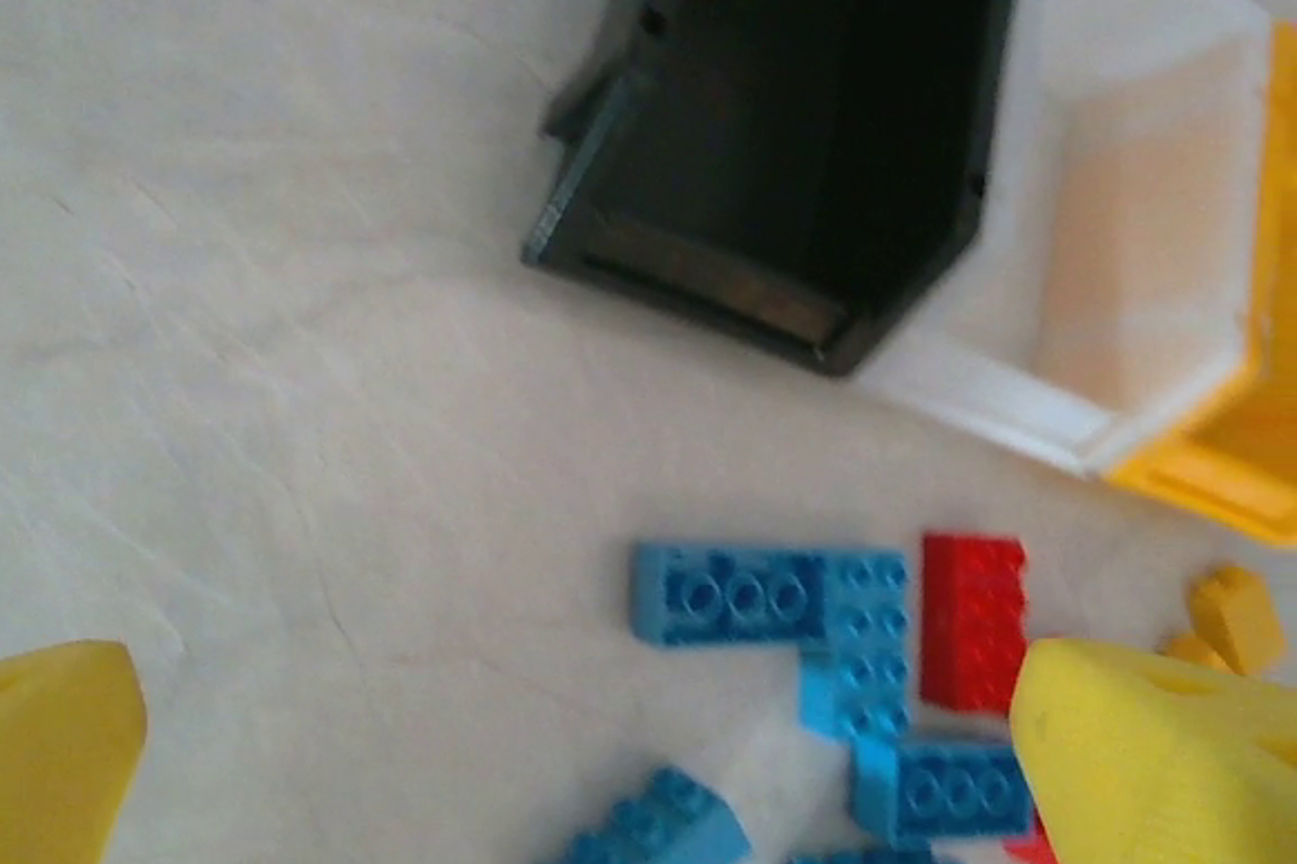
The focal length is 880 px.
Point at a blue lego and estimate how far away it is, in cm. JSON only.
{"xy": [918, 789], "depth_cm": 30.2}
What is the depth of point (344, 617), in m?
0.256
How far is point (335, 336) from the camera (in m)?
0.264
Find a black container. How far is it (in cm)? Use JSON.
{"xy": [773, 123], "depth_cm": 32.8}
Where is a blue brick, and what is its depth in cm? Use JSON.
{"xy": [853, 693], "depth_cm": 29.4}
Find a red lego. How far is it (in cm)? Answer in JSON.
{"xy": [972, 610], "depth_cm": 31.7}
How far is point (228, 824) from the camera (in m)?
0.238
